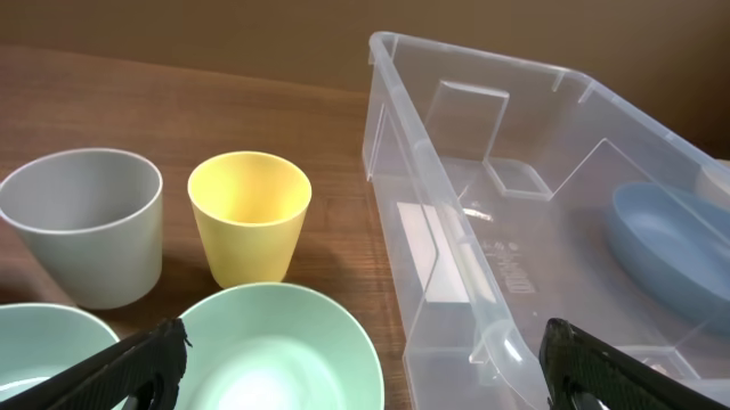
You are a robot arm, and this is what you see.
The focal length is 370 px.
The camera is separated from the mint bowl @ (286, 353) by 24 centimeters.
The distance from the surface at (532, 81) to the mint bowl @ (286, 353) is 40 centimeters.
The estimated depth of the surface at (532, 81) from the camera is 44 centimeters.
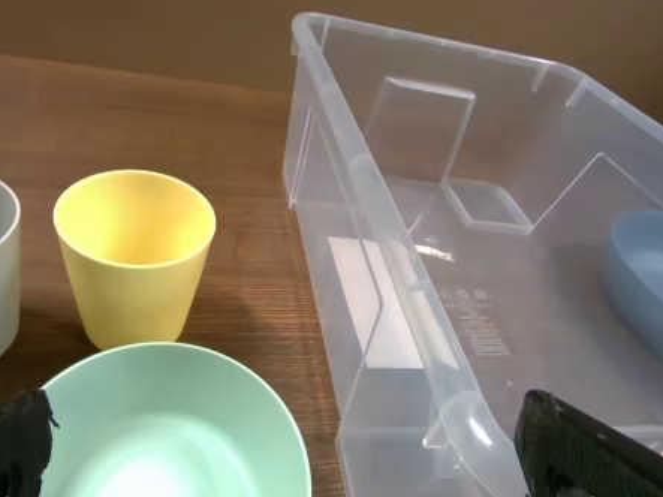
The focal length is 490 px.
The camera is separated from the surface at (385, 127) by 46 centimeters.
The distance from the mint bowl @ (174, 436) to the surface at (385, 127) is 33 centimeters.
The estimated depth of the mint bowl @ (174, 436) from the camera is 24 centimeters.
